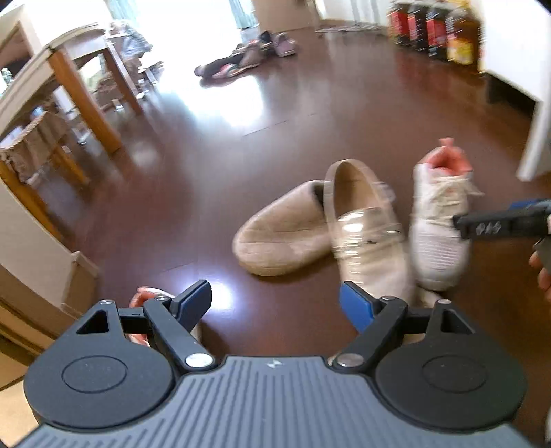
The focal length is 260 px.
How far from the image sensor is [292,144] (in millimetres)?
634

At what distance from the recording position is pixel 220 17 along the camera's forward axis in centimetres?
283.8

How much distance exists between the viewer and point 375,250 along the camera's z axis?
0.946 feet

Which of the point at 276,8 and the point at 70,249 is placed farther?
the point at 276,8

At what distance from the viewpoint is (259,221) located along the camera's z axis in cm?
40.7

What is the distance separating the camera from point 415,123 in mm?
569

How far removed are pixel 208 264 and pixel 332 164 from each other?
329mm

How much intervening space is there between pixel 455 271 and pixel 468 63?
103.7cm

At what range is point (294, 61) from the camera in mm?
1189

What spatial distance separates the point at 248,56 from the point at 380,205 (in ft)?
4.730

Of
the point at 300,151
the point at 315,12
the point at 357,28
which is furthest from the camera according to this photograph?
the point at 315,12

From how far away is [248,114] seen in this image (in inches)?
33.07

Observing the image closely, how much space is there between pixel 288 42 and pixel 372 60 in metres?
0.642

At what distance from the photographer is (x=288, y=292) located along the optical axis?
1.244 ft

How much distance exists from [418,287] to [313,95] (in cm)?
74.9

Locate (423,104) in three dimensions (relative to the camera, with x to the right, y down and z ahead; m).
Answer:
(0.438, -0.365, 0.621)

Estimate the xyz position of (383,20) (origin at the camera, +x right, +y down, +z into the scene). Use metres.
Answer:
(0.715, -1.389, 1.211)

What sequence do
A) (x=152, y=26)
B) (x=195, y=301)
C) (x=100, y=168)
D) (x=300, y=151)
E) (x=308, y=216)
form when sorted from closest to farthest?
(x=195, y=301)
(x=308, y=216)
(x=300, y=151)
(x=100, y=168)
(x=152, y=26)

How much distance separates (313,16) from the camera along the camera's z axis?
6.480 ft

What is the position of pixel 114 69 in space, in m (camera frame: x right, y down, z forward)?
(-1.102, -1.060, 1.228)

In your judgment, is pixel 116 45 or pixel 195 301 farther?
pixel 116 45

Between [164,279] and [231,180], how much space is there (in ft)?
0.909
